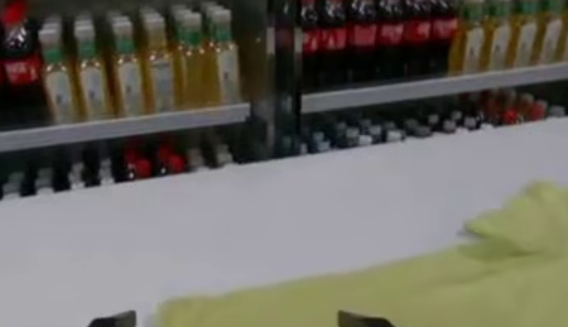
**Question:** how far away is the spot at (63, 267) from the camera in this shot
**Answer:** ~40.2 cm

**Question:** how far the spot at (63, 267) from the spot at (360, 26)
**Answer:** ~94.5 cm

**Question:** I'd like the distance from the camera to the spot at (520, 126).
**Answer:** ~74.4 cm

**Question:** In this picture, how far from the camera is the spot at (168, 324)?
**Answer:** ~34.0 cm

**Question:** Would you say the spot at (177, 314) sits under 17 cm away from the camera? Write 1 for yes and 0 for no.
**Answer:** 0

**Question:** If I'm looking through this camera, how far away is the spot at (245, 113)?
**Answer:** ~110.8 cm

